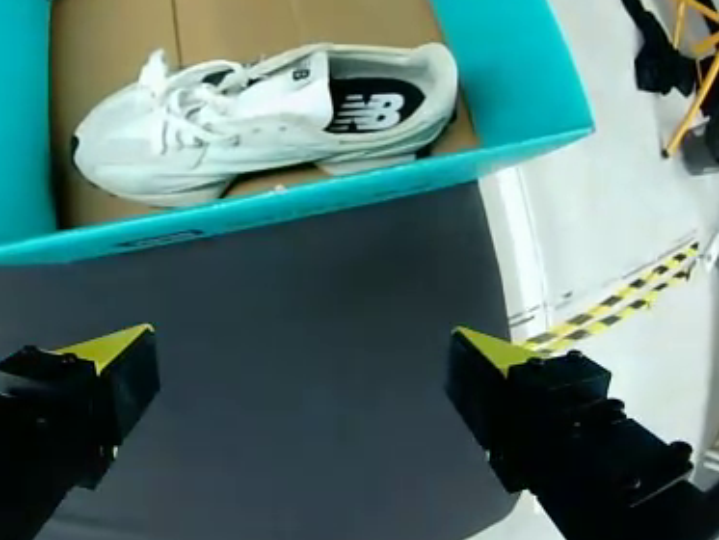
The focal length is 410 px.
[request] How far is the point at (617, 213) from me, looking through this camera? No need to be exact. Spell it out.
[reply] One hundred thirty-two centimetres
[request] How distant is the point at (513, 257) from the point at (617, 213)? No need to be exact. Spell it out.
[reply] Fifty-two centimetres
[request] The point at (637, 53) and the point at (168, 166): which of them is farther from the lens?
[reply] The point at (637, 53)
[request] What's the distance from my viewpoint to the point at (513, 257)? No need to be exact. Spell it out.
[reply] One hundred twenty-three centimetres
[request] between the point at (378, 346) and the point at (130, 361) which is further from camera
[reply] The point at (378, 346)
